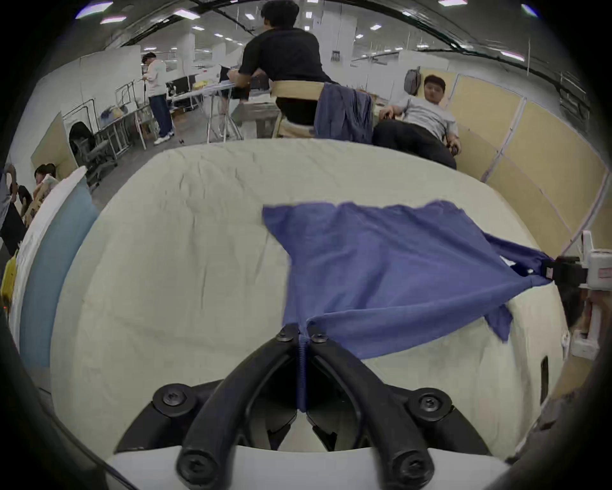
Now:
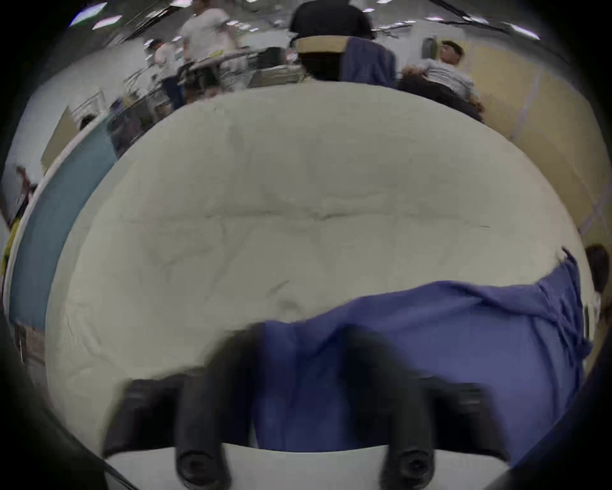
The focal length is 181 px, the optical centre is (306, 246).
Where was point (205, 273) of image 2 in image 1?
[186, 378]
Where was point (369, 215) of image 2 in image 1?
hidden
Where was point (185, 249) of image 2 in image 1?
[171, 359]
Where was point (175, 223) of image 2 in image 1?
[159, 335]
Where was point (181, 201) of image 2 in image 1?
[160, 314]
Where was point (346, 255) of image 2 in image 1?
hidden
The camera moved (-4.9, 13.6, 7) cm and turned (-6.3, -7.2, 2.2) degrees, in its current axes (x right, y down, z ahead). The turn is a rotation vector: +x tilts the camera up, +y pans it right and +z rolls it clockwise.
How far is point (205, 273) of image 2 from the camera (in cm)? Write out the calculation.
In image 1: (186, 378)
Lens distortion: too large to triangulate
Depth by eye ≈ 12.3 cm
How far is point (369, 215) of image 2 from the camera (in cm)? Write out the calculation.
In image 1: hidden, so can't triangulate
Depth by eye ≈ 14.2 cm
